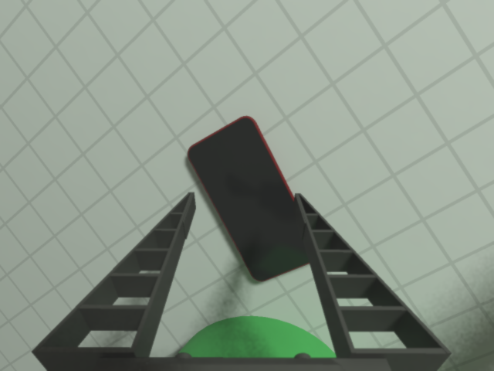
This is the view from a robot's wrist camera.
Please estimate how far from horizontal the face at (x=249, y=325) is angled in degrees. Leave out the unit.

78

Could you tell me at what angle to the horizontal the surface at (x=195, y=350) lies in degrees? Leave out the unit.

80

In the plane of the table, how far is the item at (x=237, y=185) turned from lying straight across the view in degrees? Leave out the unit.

62

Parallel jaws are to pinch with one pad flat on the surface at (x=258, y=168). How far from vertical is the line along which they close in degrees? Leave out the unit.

0

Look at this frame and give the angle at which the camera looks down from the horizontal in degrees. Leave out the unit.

77

